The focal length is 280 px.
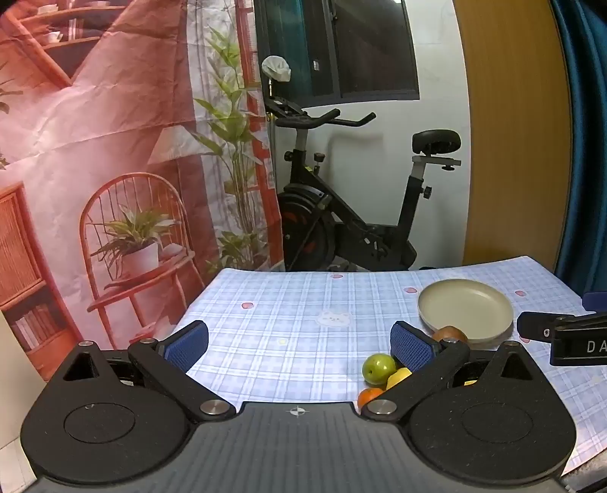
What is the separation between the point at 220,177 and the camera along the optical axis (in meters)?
1.044

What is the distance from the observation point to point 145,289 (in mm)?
852

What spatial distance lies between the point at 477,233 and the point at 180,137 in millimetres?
992

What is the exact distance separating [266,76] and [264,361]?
1.692 metres

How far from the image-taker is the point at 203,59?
838 millimetres

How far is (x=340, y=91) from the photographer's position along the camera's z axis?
1409 millimetres

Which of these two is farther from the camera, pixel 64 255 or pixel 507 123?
pixel 64 255

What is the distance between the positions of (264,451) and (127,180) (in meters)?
0.906

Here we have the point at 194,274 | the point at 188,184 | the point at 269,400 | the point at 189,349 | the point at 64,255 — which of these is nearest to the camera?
the point at 189,349

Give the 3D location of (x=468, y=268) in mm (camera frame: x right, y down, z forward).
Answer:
(417, 30, 614)

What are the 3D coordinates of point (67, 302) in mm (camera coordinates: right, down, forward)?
(-680, 136, 616)

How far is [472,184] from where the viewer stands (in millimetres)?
645

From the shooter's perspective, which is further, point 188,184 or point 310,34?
point 310,34

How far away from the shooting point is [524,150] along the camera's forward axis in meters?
0.516

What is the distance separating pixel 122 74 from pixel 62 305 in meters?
0.718

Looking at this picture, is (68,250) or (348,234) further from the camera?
(348,234)

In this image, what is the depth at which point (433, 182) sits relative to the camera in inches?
48.74

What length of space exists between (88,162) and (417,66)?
1371 mm

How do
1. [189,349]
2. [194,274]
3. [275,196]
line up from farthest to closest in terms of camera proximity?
1. [275,196]
2. [194,274]
3. [189,349]

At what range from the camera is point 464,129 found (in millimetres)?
1048

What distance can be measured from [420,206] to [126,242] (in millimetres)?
1291

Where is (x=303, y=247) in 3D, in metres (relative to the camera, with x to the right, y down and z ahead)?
(0.020, -0.045, 1.460)

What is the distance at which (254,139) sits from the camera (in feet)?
3.727
